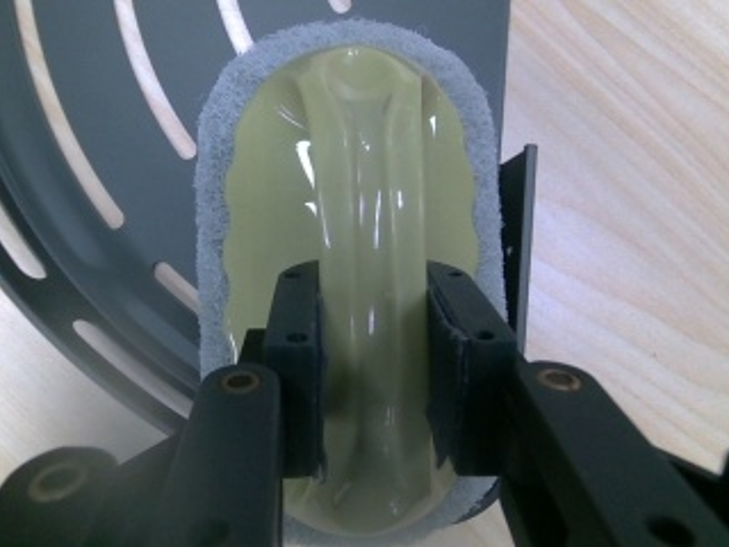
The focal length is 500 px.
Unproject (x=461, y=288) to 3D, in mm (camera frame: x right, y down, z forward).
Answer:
(18, 3, 93)

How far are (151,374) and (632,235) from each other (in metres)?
0.195

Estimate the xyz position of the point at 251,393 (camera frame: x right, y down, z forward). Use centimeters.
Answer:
(-1.6, 1.7, 6.8)

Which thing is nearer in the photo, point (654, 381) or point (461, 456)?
point (461, 456)

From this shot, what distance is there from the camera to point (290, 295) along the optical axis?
3.47 inches

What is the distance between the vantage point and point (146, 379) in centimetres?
19.5

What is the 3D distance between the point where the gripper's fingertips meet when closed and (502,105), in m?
0.117

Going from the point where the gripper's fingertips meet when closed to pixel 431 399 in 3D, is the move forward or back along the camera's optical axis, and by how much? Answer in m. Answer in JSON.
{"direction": "back", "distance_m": 0.022}

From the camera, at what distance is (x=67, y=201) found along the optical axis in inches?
7.41

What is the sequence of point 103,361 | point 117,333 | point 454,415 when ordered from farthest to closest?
point 117,333 > point 103,361 > point 454,415

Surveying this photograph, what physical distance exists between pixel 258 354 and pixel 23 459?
18.0cm

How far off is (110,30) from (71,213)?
0.073 meters

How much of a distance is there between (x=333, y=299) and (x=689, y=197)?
16.8 cm

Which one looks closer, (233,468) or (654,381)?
(233,468)

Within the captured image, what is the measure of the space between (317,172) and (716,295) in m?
0.179

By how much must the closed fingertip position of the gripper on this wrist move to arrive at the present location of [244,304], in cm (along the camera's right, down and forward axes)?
(-2.8, 0.1, 0.3)

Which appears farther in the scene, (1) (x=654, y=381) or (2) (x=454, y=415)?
(1) (x=654, y=381)

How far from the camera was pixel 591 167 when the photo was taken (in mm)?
194

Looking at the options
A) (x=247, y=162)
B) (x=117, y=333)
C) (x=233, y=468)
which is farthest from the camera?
(x=117, y=333)

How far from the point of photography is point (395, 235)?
0.091 metres

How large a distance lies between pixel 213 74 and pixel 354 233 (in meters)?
0.132

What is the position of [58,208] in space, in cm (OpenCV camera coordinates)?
(-12.3, -2.6, 18.8)

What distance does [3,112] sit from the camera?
0.608ft

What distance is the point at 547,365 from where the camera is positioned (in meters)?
0.078

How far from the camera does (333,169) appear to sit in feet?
0.298

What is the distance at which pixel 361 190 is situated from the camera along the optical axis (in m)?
0.090

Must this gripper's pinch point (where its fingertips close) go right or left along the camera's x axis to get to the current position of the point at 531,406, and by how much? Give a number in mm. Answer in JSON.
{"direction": "right", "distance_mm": 23}
